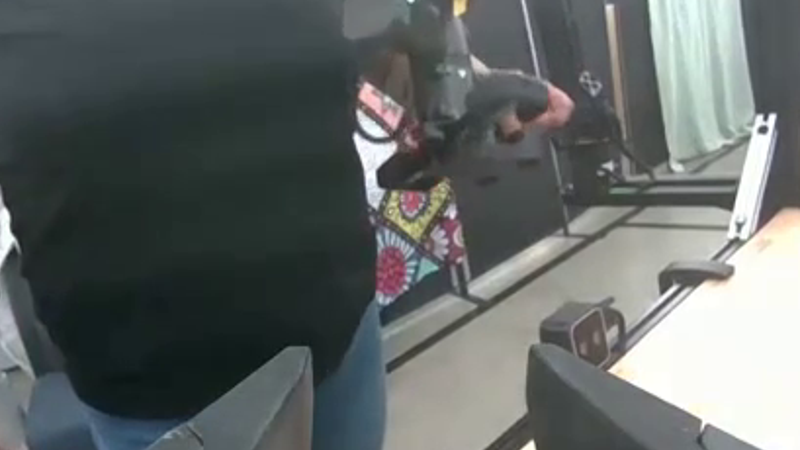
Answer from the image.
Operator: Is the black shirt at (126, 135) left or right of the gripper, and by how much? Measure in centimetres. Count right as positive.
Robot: -18.5
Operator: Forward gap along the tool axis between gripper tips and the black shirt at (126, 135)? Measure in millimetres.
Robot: 370
